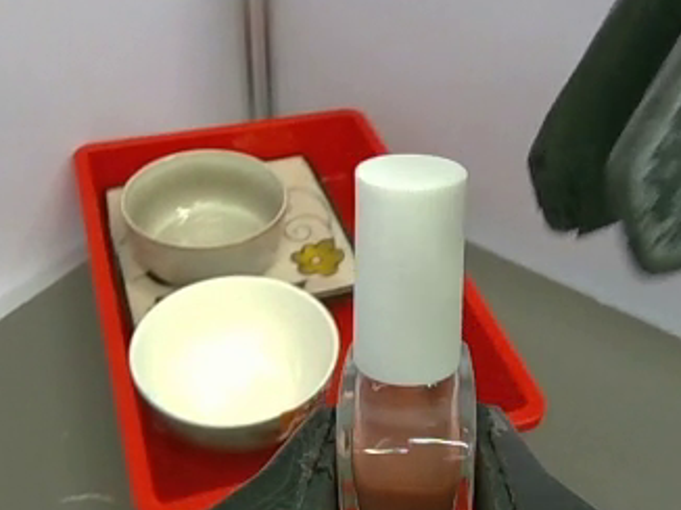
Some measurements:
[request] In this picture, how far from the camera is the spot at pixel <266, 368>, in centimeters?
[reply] About 62.3 centimeters.
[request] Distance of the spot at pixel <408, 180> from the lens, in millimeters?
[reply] It's roughly 108 millimeters from the lens.
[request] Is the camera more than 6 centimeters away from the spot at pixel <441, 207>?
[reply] Yep.
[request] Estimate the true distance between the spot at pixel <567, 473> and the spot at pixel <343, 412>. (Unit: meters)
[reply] Looks like 0.557 meters.
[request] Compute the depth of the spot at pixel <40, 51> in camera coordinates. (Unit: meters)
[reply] Somewhere near 0.730 meters.
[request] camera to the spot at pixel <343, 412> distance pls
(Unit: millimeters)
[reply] Depth: 120 millimeters.
